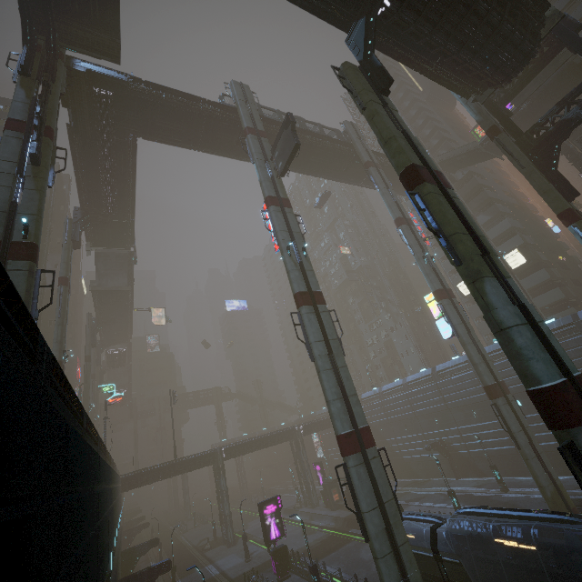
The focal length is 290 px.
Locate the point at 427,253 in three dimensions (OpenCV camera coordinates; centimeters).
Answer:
(1355, -374, 2881)

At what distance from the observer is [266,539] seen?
26469 millimetres

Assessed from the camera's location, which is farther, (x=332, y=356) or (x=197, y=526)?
(x=197, y=526)

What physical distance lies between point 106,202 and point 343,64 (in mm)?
31235

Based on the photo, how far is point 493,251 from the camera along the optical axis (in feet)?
35.8

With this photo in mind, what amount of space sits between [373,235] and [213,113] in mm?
57790

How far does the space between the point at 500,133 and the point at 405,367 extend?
5048 centimetres

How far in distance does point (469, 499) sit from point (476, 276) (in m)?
33.5

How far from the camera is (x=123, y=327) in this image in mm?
58281

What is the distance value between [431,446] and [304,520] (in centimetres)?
2120

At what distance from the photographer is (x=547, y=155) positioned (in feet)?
69.2

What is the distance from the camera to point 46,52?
2025 cm

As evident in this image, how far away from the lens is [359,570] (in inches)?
1015

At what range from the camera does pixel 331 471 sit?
2501 inches

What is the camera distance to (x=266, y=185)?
79.8ft

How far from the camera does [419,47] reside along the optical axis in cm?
1762

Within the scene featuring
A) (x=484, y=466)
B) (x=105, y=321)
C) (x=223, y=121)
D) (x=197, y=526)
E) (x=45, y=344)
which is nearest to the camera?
(x=45, y=344)

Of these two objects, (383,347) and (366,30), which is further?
(383,347)

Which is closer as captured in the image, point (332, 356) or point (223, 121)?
point (332, 356)

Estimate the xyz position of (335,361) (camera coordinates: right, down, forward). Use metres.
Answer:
(2.74, 4.38, 18.09)

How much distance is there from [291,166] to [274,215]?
1847 cm

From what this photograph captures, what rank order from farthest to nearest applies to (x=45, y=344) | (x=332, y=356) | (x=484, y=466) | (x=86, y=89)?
1. (x=484, y=466)
2. (x=86, y=89)
3. (x=332, y=356)
4. (x=45, y=344)

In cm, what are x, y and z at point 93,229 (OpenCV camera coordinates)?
(-2615, -811, 3847)
